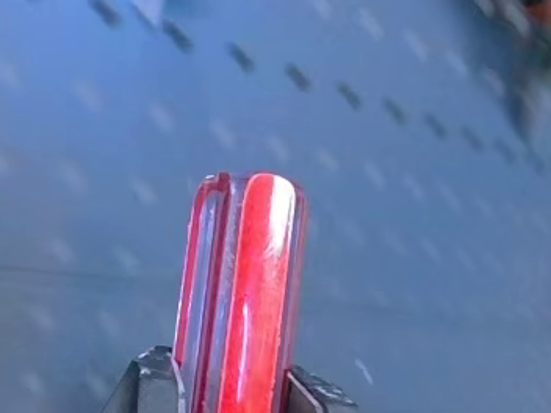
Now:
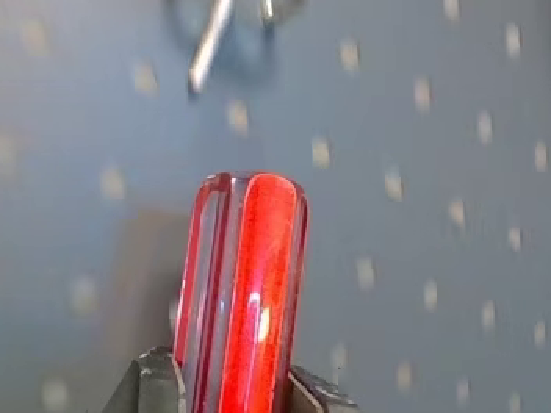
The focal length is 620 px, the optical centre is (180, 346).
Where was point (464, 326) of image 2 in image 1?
[358, 184]
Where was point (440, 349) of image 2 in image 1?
[340, 204]
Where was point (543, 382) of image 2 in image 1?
[420, 223]
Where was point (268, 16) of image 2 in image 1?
out of view
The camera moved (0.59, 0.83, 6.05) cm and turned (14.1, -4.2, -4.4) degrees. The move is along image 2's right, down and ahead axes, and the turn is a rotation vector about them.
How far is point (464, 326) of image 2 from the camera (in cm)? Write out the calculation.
Same point in image 1: (358, 184)
Lens distortion: small
Corrected for the turn = (358, 184) rotated by (-14.1, 4.2, 4.4) degrees = (408, 354)
Disparity in x = 408 - 464 = -56 px
Pixels from centre = 408 - 180 = 228 px
Depth = (focal length * move right - pixels from centre * move ahead) / disparity = (620 * 0.59 - 228 * 6.05) / (-56) = (365.8 - 1379.4) / (-56) = -1013.6 / (-56) = 18.1 cm
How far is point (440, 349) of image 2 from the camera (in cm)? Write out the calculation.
Same point in image 1: (340, 204)
Lens distortion: small
Corrected for the turn = (340, 204) rotated by (-14.1, 4.2, 4.4) degrees = (390, 372)
Disparity in x = 390 - 440 = -50 px
Pixels from centre = 390 - 180 = 210 px
Depth = (focal length * move right - pixels from centre * move ahead) / disparity = (620 * 0.59 - 210 * 6.05) / (-50) = (365.8 - 1270.5) / (-50) = -904.7 / (-50) = 18.1 cm
